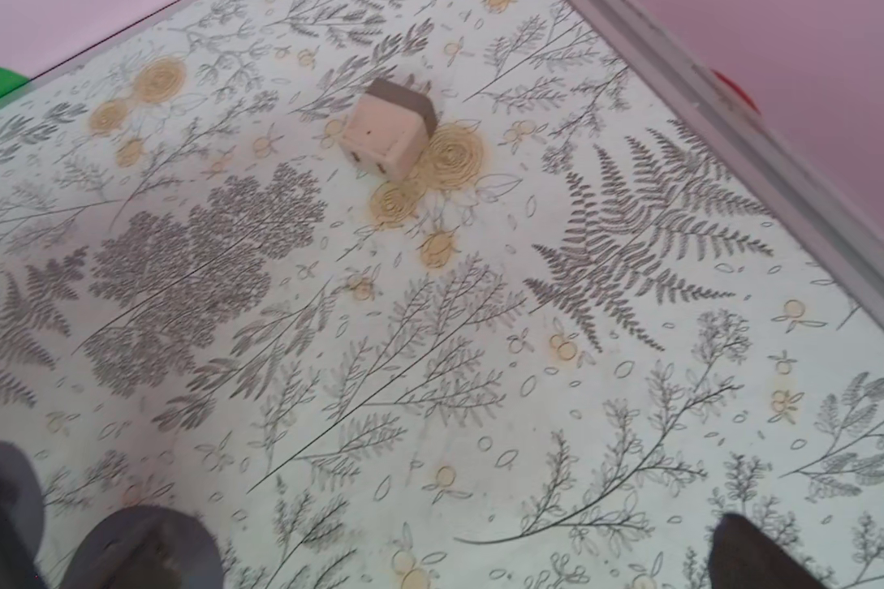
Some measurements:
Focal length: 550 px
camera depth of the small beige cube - 302 millimetres
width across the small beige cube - 46 millimetres
